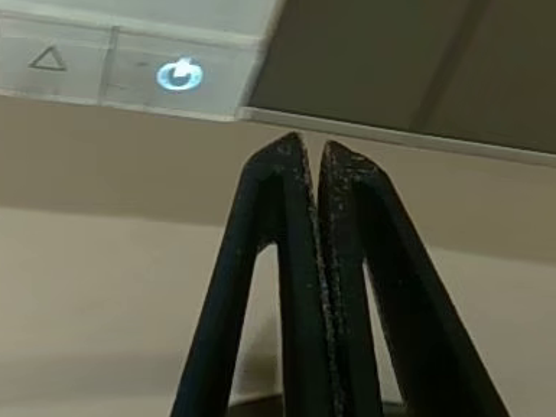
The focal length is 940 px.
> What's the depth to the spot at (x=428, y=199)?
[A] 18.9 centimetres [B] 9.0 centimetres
[A]
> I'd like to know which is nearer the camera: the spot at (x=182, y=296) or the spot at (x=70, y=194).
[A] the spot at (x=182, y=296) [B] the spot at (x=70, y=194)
[B]
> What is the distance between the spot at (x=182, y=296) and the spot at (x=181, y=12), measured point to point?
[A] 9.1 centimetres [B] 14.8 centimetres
[A]
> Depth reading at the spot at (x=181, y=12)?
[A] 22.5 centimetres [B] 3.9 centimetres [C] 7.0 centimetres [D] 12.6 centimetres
[D]
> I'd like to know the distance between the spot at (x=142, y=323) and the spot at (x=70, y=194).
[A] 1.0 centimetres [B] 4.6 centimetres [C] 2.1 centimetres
[B]
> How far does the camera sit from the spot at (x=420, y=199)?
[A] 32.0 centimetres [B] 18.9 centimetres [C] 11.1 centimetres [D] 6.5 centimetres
[B]
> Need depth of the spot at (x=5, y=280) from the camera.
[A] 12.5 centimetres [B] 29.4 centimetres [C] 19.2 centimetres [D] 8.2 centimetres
[C]
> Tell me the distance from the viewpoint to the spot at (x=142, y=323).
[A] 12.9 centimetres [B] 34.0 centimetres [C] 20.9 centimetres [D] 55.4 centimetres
[C]
